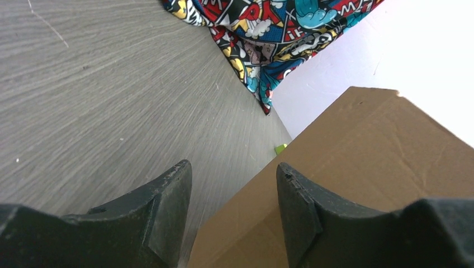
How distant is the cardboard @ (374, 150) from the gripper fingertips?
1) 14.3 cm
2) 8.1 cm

2)

